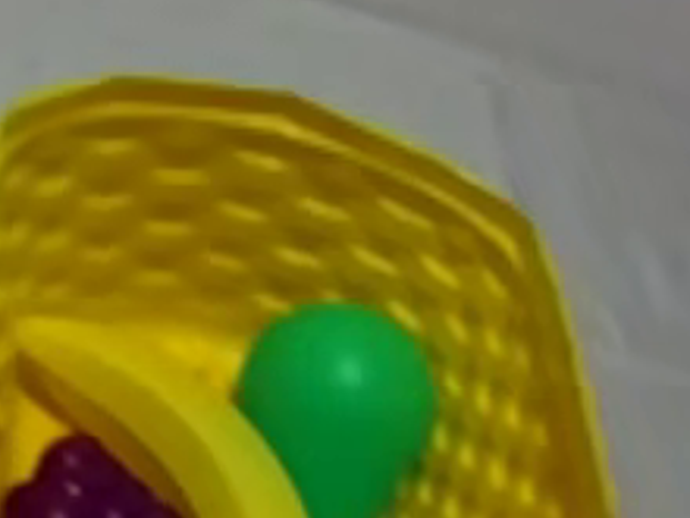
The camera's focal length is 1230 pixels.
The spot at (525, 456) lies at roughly 36 centimeters from the camera.
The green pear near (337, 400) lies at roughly 37 centimeters from the camera.
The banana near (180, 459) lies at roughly 36 centimeters from the camera.
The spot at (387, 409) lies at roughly 38 centimeters from the camera.
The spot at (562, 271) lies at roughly 55 centimeters from the camera.
